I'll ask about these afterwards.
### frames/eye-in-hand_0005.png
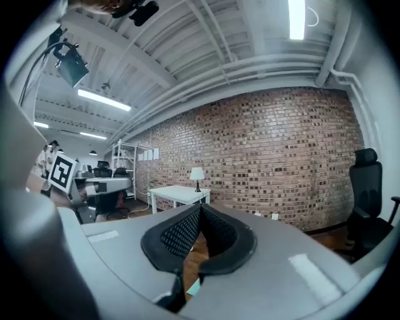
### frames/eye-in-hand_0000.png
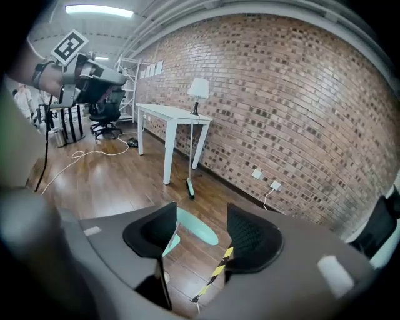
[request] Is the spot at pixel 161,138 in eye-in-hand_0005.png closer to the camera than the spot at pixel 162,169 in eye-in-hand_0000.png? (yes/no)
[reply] no
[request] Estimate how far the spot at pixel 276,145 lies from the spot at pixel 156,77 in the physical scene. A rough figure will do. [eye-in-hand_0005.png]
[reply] 8 ft
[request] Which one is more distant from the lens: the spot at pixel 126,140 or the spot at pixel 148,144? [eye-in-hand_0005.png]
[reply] the spot at pixel 126,140
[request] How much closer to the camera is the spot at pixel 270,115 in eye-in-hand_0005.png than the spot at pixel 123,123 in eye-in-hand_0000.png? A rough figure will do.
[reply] 4 ft
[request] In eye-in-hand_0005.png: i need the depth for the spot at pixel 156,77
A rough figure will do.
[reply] 4 ft
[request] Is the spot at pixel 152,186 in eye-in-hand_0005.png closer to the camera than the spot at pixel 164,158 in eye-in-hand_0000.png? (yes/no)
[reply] no
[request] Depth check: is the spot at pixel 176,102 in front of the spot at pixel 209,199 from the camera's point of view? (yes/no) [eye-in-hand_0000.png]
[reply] no
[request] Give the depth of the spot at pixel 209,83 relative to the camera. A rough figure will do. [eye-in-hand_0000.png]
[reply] 3 ft
